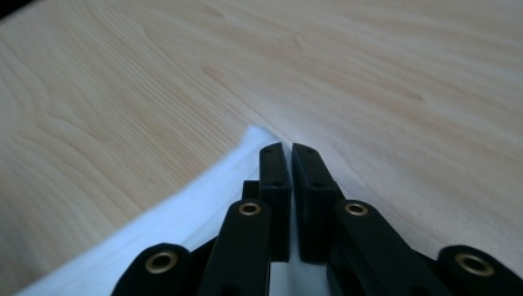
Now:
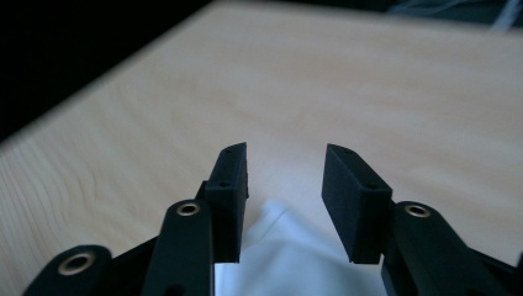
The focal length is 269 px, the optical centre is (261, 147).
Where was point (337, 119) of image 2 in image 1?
[339, 42]
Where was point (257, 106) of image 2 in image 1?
[246, 24]
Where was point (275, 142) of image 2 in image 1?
[264, 64]
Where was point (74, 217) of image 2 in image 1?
[25, 135]
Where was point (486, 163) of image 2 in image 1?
[508, 99]
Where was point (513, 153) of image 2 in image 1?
out of view
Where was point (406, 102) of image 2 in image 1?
[422, 28]
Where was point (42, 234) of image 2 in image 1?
out of view
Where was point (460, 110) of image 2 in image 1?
[486, 40]
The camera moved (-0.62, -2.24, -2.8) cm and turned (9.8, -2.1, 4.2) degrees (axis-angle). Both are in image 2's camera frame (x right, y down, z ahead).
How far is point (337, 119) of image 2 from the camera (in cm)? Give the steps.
In image 1: (339, 42)
Lens distortion: small
Corrected for the turn = (339, 42) rotated by (-9.8, 2.1, -4.2) degrees = (340, 86)
Shift in y = 86 - 119 = -33 px
Pixels from centre = 86 - 147 = -61 px
Depth = (focal length * move down - pixels from centre * move ahead) / shift = (269 * (-2.24) - (-61) * (-2.8)) / (-33) = (-602.56 - 170.8) / (-33) = -773.36 / (-33) = 23.4 cm
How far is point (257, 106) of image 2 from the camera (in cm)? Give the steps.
In image 1: (246, 24)
Lens distortion: small
Corrected for the turn = (246, 24) rotated by (-9.8, 2.1, -4.2) degrees = (250, 77)
Shift in y = 77 - 106 = -29 px
Pixels from centre = 77 - 147 = -70 px
Depth = (focal length * move down - pixels from centre * move ahead) / shift = (269 * (-2.24) - (-70) * (-2.8)) / (-29) = (-602.56 - 196) / (-29) = -798.56 / (-29) = 27.5 cm
